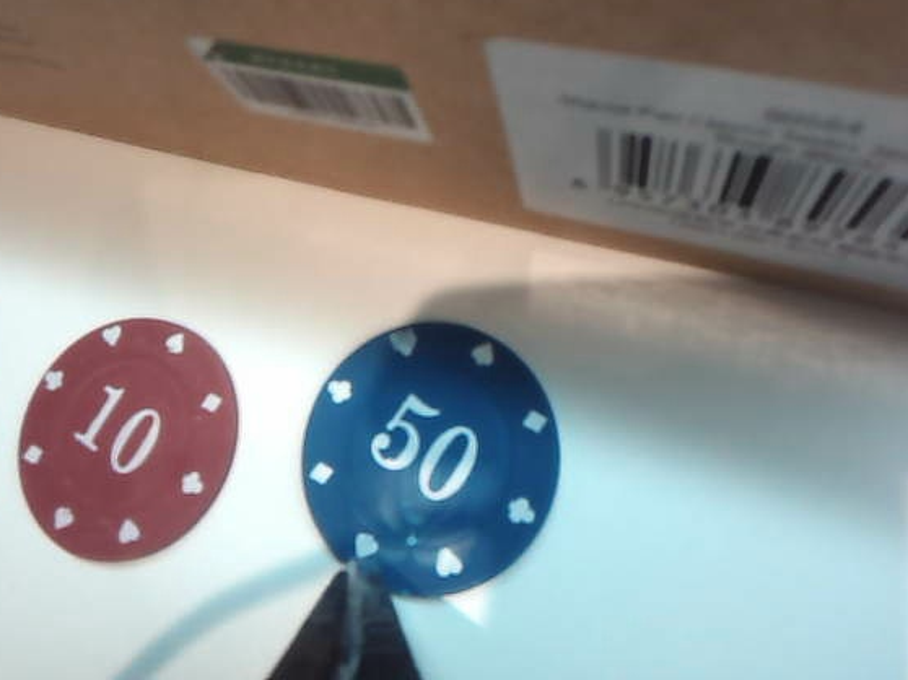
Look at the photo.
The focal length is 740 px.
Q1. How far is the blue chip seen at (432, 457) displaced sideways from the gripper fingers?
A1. For the blue chip seen at (432, 457): 9 mm right.

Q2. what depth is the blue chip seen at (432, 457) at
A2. The blue chip seen at (432, 457) sits about 108 mm away.

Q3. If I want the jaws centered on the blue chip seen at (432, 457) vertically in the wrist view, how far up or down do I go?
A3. It's 4 mm up.

